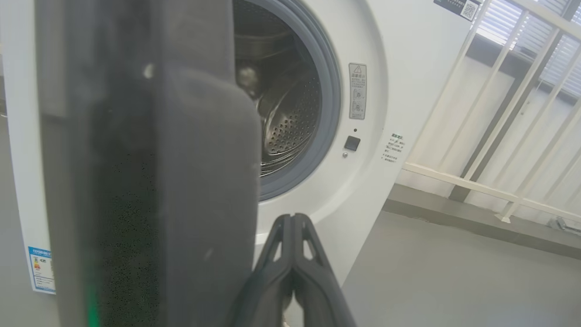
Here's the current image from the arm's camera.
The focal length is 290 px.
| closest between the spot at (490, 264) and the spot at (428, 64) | the spot at (428, 64) |
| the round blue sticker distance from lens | not visible |
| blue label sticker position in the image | (41, 268) |
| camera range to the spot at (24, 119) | 39.5 centimeters |
